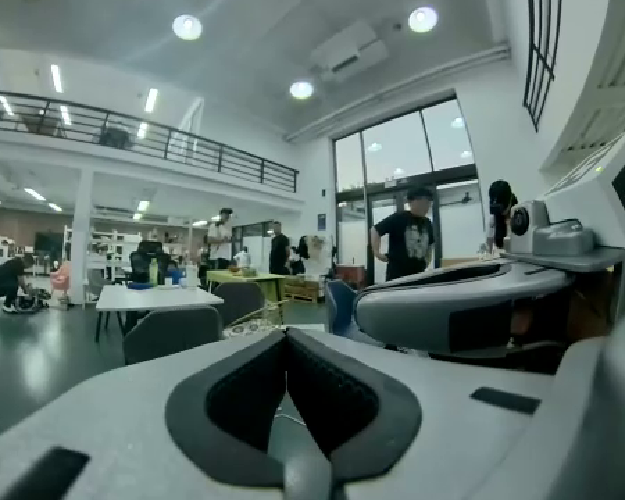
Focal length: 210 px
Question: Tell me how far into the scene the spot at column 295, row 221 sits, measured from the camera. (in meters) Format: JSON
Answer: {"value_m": 6.28}

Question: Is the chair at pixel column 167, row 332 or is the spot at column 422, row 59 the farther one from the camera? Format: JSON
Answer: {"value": "spot at column 422, row 59"}

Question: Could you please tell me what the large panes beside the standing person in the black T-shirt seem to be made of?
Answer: Glass

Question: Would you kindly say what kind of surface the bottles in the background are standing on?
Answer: A white table

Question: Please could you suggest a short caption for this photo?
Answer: Robot gripper's view of a busy workspace

